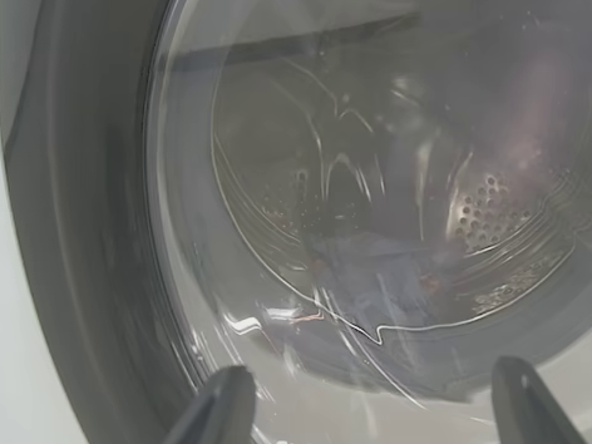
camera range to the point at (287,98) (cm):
37.6
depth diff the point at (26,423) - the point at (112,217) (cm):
8.6
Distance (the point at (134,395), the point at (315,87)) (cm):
21.9
